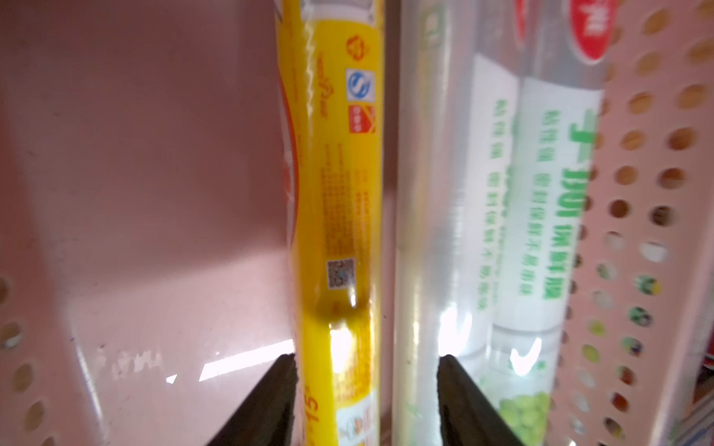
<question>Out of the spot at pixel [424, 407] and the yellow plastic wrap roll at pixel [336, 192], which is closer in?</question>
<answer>The yellow plastic wrap roll at pixel [336, 192].</answer>
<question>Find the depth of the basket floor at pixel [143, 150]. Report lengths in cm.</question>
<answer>That's 10.1 cm.</answer>
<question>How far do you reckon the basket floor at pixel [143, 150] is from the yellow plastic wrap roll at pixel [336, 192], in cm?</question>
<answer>Around 7.7 cm, point to point.</answer>
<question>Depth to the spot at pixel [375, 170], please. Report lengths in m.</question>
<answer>0.092 m.</answer>
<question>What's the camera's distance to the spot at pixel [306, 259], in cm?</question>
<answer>It's roughly 9.4 cm from the lens.</answer>
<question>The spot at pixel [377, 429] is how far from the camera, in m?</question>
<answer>The spot at pixel [377, 429] sits about 0.124 m away.</answer>
